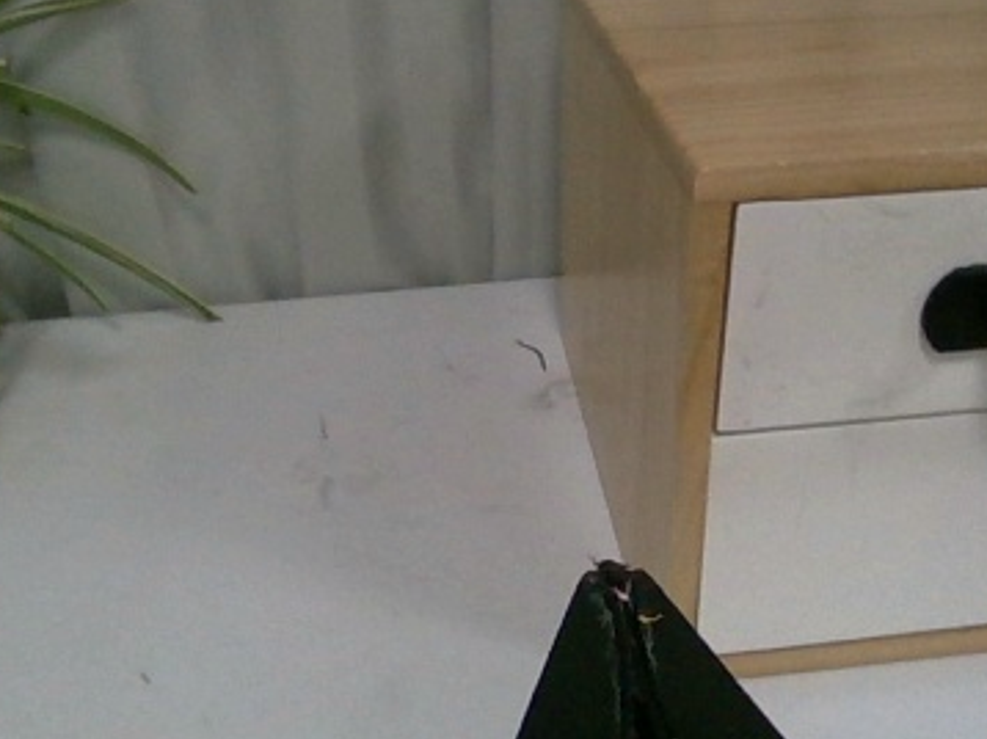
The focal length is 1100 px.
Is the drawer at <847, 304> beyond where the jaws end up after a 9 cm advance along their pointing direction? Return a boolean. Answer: true
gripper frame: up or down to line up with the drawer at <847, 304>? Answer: down
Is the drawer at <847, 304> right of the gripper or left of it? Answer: right
